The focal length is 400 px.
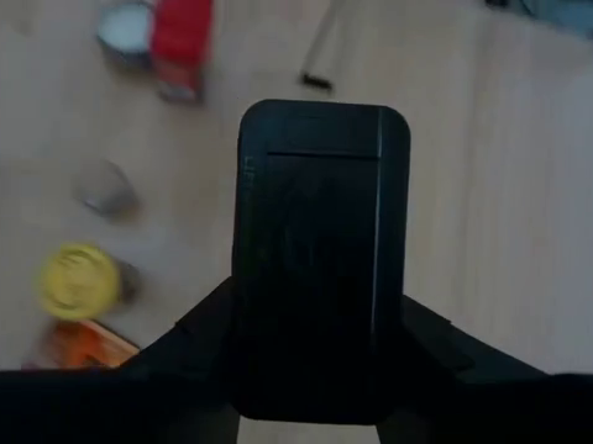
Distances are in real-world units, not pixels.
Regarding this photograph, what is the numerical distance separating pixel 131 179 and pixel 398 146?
332 millimetres

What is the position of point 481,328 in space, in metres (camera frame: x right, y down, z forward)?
(0.111, 0.065, 0.253)

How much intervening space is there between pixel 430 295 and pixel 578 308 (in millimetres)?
103

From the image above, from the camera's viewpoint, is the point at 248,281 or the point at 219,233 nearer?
the point at 248,281

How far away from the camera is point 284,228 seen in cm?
8.0

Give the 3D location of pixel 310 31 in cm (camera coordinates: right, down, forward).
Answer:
(1.4, -21.0, 44.3)

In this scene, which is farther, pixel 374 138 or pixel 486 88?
pixel 486 88

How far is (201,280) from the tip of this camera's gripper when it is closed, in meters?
0.267

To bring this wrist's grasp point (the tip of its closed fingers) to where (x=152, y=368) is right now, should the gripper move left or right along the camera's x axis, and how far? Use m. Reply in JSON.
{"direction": "left", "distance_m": 0.022}

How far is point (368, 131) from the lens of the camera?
83 millimetres

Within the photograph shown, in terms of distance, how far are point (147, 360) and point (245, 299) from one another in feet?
0.081

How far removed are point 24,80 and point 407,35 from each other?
344mm

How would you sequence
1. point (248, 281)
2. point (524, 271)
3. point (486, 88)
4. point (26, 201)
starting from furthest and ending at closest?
point (26, 201)
point (486, 88)
point (524, 271)
point (248, 281)

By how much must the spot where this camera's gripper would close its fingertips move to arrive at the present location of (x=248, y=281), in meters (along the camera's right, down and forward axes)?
(-0.011, -0.007, -0.030)

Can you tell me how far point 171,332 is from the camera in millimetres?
69

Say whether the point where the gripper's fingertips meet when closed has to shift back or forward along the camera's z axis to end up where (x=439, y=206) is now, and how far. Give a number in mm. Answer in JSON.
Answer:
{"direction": "forward", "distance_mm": 154}

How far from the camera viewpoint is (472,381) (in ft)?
0.188

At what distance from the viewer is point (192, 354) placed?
6.2 centimetres

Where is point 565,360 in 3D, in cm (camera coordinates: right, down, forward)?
(16.5, 8.6, 26.1)

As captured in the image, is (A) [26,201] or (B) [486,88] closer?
(B) [486,88]

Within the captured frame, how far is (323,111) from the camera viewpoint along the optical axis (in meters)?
0.084

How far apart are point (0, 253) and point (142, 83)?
20.4 centimetres

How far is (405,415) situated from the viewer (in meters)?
0.074

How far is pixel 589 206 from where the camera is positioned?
29.0 centimetres

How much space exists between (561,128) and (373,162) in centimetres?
27.9

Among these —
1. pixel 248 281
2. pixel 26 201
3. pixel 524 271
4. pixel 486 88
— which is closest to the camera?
pixel 248 281

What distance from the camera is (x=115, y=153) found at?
0.364 m
